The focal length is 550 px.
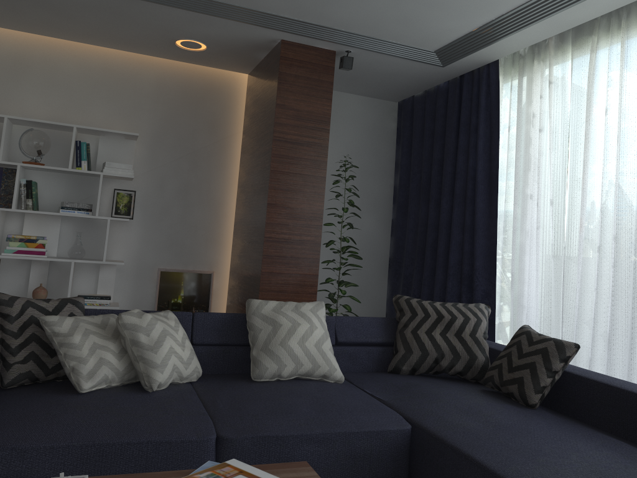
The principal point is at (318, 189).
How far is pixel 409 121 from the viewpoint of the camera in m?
5.50

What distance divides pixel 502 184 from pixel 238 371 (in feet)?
8.14

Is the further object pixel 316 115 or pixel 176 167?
pixel 176 167

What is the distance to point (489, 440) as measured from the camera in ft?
6.94

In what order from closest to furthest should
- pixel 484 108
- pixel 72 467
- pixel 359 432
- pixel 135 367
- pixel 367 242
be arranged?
1. pixel 72 467
2. pixel 359 432
3. pixel 135 367
4. pixel 484 108
5. pixel 367 242

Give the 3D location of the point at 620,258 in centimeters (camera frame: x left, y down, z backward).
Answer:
(-175, 40, -318)

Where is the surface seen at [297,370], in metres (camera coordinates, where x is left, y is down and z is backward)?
(0.11, 0.90, -2.76)

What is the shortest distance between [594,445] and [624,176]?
1.67 meters

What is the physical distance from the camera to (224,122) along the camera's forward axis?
5.18m

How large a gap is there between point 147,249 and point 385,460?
3228mm

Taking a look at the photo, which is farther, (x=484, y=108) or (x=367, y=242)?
(x=367, y=242)

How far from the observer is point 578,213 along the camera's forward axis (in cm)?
354

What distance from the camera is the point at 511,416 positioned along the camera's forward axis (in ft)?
7.88

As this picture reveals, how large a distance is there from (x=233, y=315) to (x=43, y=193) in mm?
2520

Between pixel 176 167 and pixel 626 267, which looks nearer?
pixel 626 267

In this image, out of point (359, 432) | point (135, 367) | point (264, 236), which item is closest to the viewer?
point (359, 432)

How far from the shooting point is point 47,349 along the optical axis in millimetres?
2433

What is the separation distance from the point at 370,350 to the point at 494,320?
1.32 m

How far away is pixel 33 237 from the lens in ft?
14.1

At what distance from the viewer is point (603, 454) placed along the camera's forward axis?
6.77 feet

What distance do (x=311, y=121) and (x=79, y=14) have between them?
1.88m

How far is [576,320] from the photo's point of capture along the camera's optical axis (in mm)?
3388

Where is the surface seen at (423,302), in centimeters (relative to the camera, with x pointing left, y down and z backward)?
(-64, 68, -333)
